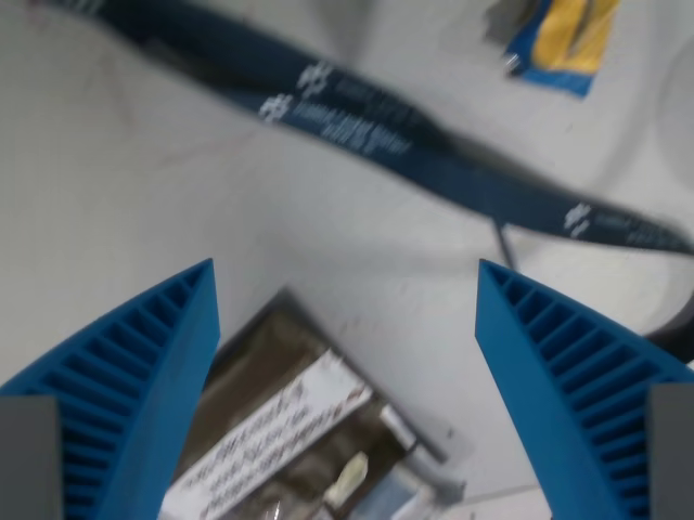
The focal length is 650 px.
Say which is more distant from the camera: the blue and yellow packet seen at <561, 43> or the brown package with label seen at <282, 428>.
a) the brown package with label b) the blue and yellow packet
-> a
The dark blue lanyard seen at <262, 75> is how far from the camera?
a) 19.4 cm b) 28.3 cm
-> b
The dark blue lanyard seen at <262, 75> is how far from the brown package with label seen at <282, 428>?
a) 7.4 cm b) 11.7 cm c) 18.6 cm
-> c
